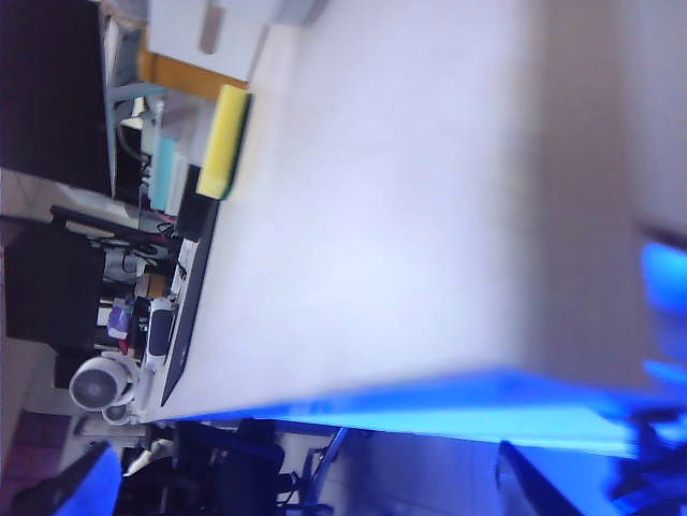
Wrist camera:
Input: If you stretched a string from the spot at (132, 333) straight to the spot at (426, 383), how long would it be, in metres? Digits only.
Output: 2.014
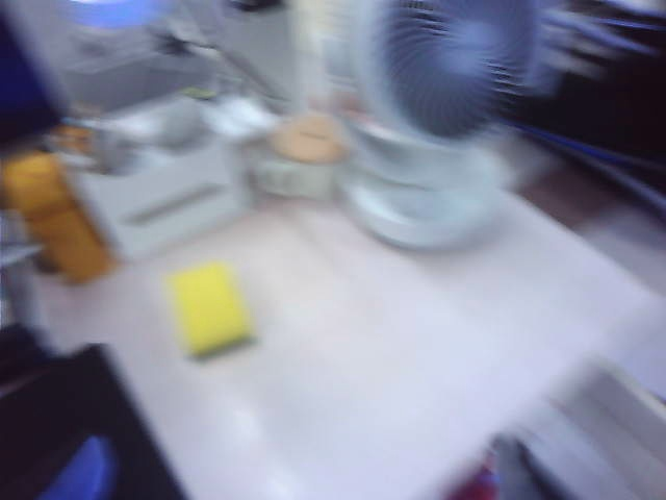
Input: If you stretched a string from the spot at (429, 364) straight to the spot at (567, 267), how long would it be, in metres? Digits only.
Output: 0.224
